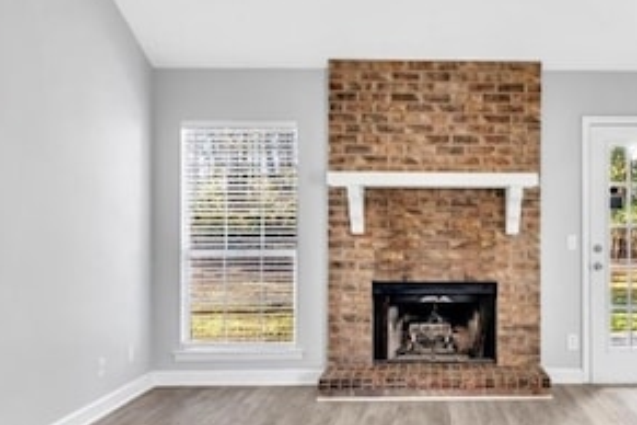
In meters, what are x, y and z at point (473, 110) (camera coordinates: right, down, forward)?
(1.24, -0.80, 5.17)

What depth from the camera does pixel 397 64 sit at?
525 cm

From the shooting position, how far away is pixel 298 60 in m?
5.36

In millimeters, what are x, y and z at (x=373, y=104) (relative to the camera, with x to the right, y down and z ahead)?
(455, -852, 5288)

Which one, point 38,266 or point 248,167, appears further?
point 248,167

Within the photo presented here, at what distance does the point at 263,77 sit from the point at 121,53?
1.03 m

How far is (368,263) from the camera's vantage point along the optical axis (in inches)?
209

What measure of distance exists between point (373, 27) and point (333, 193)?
1309mm

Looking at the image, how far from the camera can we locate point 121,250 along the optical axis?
16.7 feet

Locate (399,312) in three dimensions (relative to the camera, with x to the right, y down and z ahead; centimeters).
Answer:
(68, 81, 540)

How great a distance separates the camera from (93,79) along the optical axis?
4.69 meters

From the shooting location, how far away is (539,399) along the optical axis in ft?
15.3

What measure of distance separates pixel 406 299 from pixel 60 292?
8.01 feet

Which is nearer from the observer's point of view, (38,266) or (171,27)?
(38,266)

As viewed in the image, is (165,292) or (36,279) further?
(165,292)

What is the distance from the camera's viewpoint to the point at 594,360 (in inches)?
198

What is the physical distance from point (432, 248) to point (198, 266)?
1875 mm

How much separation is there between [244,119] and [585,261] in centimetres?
295

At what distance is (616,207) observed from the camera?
508cm

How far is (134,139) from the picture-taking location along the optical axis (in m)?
5.29

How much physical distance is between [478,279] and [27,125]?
3.21 metres
